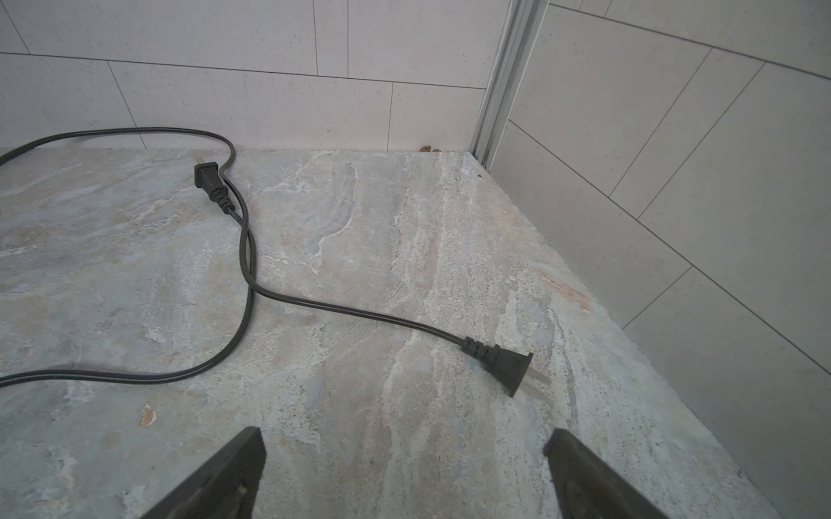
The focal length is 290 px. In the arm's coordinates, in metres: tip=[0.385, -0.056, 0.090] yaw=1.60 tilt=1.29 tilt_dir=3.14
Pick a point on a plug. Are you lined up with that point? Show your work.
Plug: at (206, 171)
Where the gripper would land if lowered vertically: (386, 503)
Offset right in the picture: about -0.183 m
Offset up in the picture: about 0.224 m
Picture right, in the arm's axes = (cos(yaw), sin(yaw)) = (cos(1.60), sin(1.60)) = (-0.029, 1.000)
Picture up, in the arm's axes = (-sin(yaw), cos(yaw)) = (-1.000, -0.029)
Move = offset right * picture right + offset up * picture up = -0.183 * (-0.029, 1.000) + 0.224 * (-1.000, -0.029) = (-0.219, -0.189) m
Goal = tip + move = (0.385, -0.056) + (-0.219, -0.189) = (0.166, -0.245) m
Length of the move = sqrt((-0.219)^2 + (-0.189)^2) = 0.289 m
Lined up (within 0.02 m)? 0.289 >= 0.02, so no
